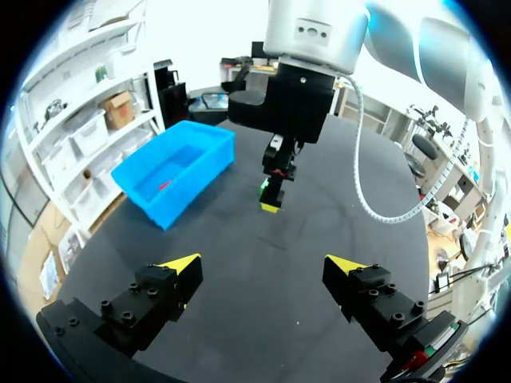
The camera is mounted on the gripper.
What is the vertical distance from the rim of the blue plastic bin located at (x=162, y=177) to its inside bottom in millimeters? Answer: 69
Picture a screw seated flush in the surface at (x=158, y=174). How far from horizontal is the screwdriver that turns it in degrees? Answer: 86
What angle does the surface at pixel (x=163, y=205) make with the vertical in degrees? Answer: 5
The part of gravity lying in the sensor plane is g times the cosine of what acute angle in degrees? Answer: 47
